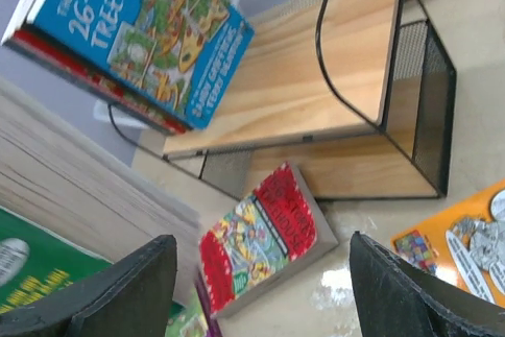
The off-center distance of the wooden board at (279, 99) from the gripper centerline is 1.5 cm to the right.
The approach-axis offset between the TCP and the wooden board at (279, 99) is 24.5 cm.
